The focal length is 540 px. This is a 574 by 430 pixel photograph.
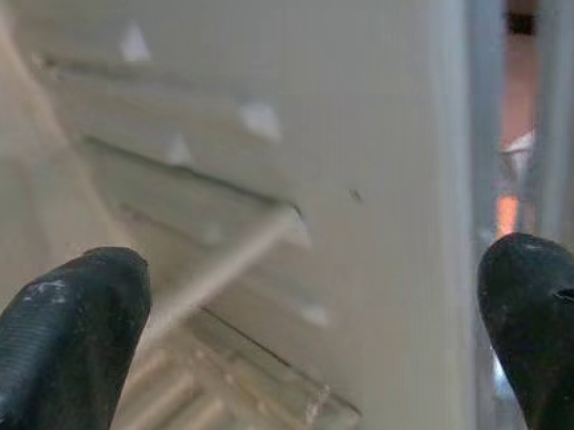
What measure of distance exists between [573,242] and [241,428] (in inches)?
9.83

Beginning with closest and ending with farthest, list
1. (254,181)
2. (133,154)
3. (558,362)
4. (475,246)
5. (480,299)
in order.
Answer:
(558,362), (480,299), (475,246), (254,181), (133,154)

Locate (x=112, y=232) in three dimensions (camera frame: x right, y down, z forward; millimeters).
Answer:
(-147, 15, 454)

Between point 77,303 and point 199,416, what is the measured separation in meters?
0.316

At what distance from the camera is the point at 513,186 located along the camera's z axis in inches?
6.94

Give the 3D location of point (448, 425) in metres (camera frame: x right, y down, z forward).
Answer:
(0.087, 0.113, 0.286)

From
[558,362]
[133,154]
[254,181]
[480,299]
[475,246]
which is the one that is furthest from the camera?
[133,154]

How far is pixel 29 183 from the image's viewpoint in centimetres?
40.6

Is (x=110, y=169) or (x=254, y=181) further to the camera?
(x=110, y=169)

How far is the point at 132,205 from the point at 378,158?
0.800 feet

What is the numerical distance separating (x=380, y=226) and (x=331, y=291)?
0.071 metres

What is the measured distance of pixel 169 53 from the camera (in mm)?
249

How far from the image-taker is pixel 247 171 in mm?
265

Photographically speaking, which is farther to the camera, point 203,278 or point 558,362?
point 203,278

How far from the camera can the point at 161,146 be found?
31.0 cm

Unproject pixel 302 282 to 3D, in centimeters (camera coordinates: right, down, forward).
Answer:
(0.8, 3.7, 29.7)

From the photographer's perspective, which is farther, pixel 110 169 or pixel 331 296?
pixel 110 169

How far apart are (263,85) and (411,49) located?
0.235ft

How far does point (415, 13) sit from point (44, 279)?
0.408 feet

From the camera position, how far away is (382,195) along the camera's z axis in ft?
0.693

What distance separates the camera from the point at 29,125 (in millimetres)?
395

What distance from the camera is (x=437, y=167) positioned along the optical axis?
0.604 feet

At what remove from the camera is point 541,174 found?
167 millimetres
